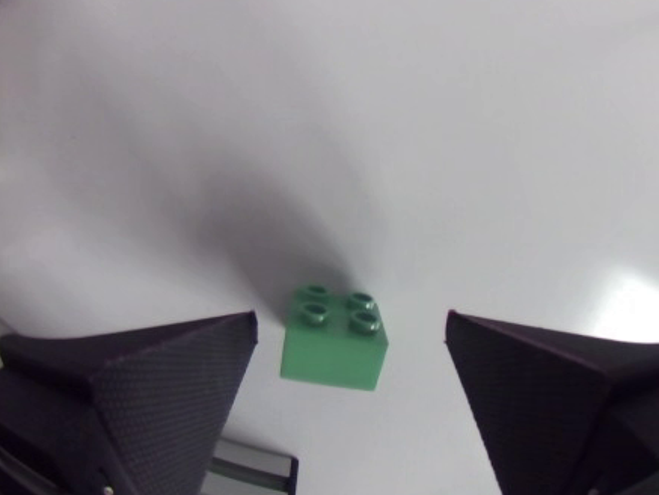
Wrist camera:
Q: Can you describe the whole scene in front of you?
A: I'm looking at a smooth, whitish surface with a green four-stud toy brick on it, between my dark, textured gripper fingers. A soft shadow stretches across the surface towards the upper left, and a bright glare shows at the right. Part of a dark-edged object is visible at the bottom left.
Q: Depth reading at point (x=516, y=426)?
A: Estimated at 0.062 m.
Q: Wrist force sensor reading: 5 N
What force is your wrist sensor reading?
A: 5 N
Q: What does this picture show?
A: A green toy brick with four studs sits on a pale surface between two dark gripper fingers.
Q: Is point (x=514, y=246) located more distant from the camera compared to the green duplo brick at pixel (x=334, y=337)?
A: Yes
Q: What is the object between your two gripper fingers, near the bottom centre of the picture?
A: A green toy building brick
Q: camera to point (x=314, y=317) distance pls
A: Approximately 0.102 m.
